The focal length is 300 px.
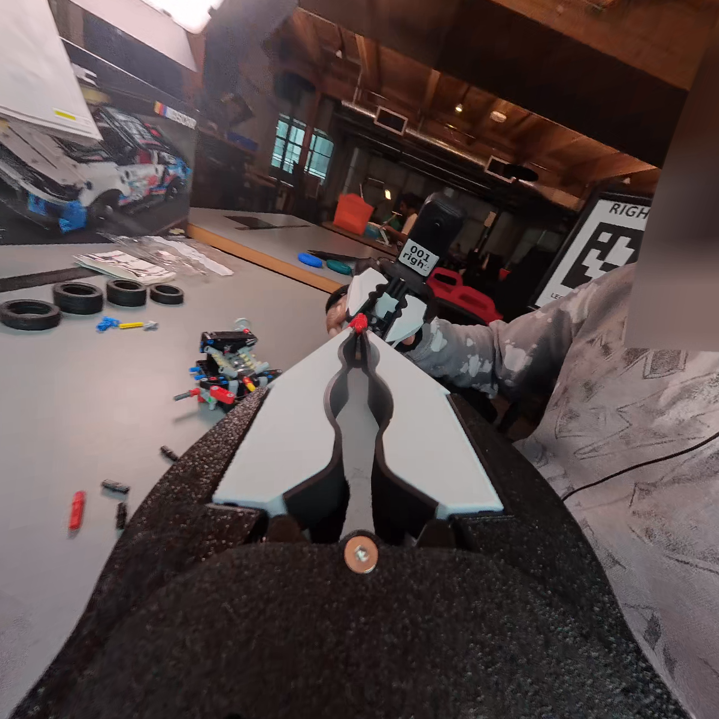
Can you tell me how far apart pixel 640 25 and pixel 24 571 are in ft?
16.263

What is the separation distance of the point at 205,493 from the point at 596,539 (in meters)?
0.258

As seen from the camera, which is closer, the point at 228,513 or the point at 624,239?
the point at 228,513

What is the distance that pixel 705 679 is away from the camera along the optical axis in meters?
0.147

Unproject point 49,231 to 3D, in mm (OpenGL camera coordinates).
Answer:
(-467, 193, -454)

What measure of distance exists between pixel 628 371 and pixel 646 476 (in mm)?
85

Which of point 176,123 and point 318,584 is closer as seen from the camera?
point 318,584

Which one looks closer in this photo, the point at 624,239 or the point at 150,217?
the point at 150,217

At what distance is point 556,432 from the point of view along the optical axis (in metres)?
0.283

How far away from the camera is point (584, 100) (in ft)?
10.247

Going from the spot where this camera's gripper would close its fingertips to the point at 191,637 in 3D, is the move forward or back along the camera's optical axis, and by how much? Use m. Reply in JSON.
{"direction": "back", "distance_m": 0.110}

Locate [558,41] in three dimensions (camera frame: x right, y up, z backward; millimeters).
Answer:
(1949, 3117, -2959)

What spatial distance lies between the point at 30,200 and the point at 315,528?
1.902 feet

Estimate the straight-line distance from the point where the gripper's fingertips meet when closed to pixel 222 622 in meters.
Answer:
0.122

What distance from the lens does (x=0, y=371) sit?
245mm

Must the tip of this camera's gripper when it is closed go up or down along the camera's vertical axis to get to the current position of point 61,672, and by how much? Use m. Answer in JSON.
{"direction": "down", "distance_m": 0.058}

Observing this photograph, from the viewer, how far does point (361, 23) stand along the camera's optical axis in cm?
320.2

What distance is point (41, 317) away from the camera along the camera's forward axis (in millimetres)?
296

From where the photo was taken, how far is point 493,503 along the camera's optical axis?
0.209ft

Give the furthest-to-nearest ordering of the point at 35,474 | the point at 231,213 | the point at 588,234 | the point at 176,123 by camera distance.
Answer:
the point at 231,213 → the point at 588,234 → the point at 176,123 → the point at 35,474

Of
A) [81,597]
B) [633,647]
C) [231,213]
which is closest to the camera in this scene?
[633,647]

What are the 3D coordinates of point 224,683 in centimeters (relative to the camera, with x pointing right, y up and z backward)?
(-1.7, -4.2, -3.9)

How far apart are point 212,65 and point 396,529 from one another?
842mm

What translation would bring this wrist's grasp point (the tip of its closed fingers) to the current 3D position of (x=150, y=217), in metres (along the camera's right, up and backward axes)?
(-0.416, 0.268, -0.449)

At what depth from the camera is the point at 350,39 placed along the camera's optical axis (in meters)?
4.431

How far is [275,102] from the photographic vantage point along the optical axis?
4428mm

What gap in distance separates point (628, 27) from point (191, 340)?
4.733 meters
